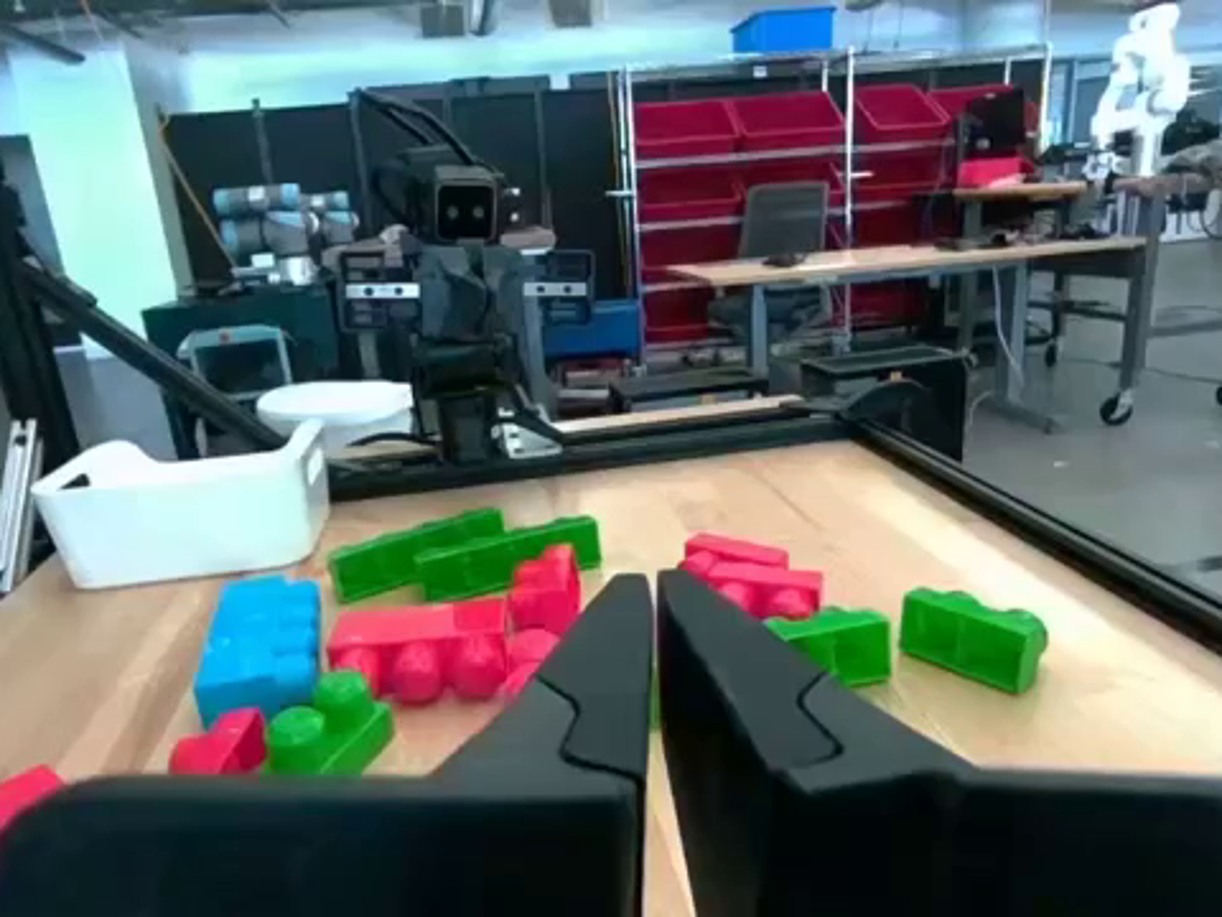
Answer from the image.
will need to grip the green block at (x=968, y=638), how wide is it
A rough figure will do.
0.04 m
